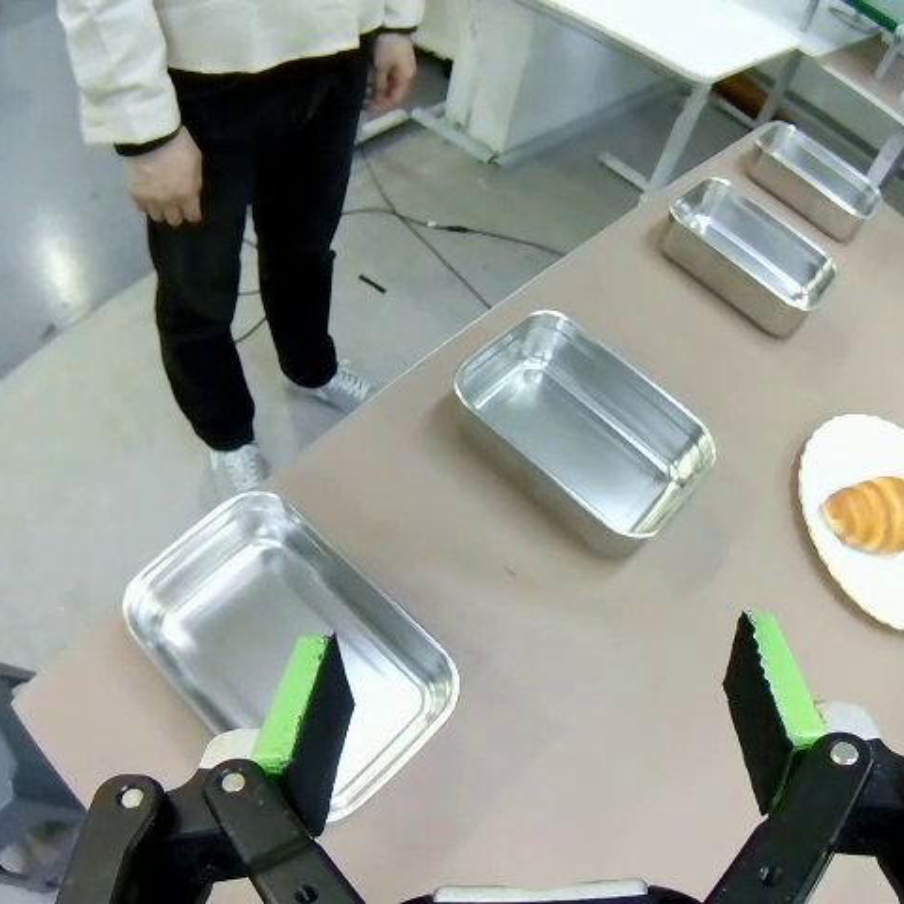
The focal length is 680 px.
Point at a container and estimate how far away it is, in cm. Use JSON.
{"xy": [571, 422], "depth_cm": 55.2}
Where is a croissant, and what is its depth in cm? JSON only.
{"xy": [882, 516], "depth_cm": 52.0}
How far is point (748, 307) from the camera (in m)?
0.653
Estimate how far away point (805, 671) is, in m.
0.476
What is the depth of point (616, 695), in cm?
44.5
